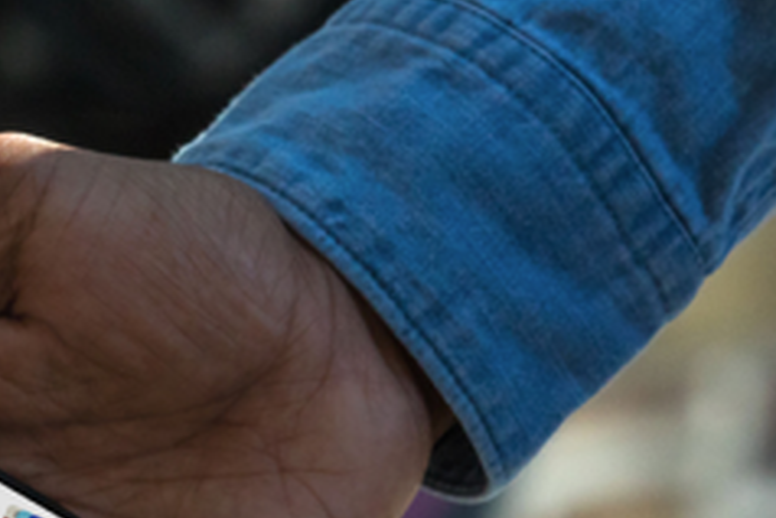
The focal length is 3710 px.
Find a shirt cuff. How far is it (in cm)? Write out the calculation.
Pixel: (467, 213)
Opposite edges: (324, 30), (604, 376)
Apparent size = √((604 - 324)² + (376 - 30)²) = 445 px
True size ≈ 9.7 cm
Depth = focal length × true size / apparent size = 3710 × 9.7 / 445 = 80.9 cm
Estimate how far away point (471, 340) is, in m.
0.805
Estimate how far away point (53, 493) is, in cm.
83.6
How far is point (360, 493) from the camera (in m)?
0.818
